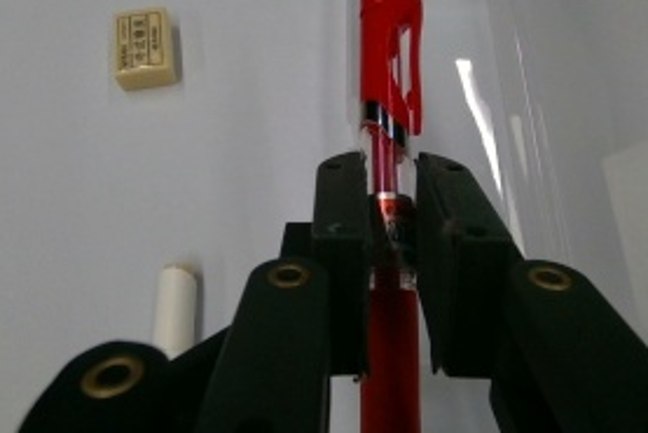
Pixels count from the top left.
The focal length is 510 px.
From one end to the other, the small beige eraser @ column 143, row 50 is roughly 3.4 cm.
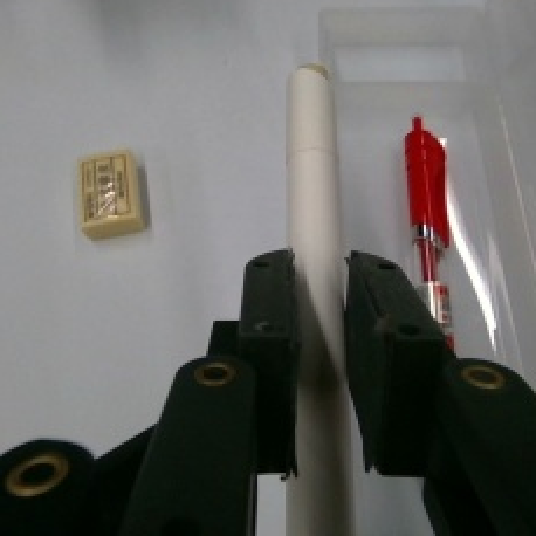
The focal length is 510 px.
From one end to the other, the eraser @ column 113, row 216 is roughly 3.5 cm.
